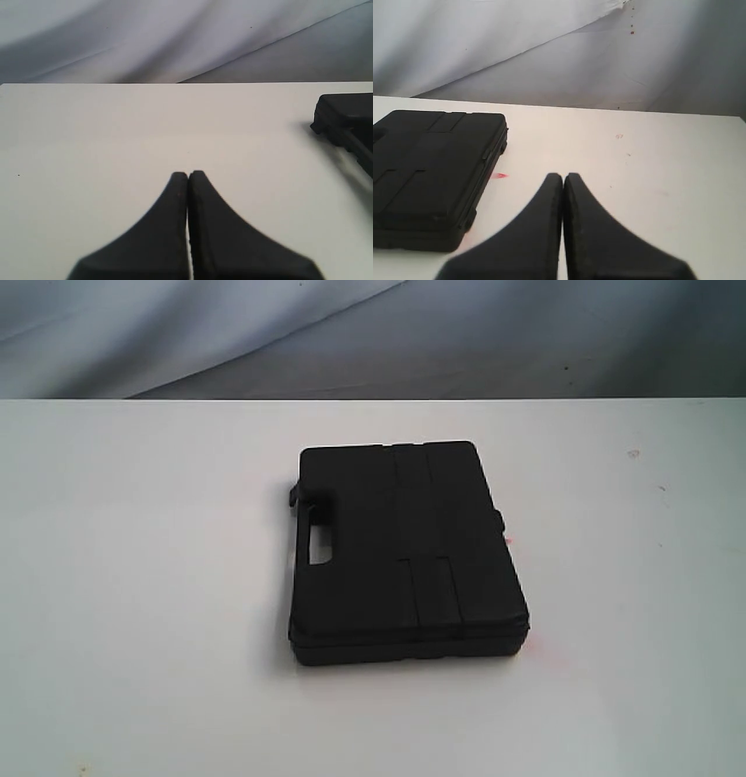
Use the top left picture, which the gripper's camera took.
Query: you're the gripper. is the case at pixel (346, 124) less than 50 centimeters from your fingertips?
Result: yes
